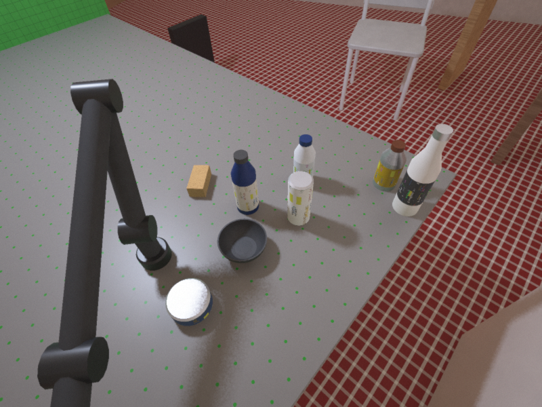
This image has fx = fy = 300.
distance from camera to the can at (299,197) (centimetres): 62.9
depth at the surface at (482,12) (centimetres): 191.9
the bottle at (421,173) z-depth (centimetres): 61.5
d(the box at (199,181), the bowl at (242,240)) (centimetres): 19.7
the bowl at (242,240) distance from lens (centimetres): 68.8
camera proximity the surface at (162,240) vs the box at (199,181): surface at (162,240)
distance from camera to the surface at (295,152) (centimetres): 71.9
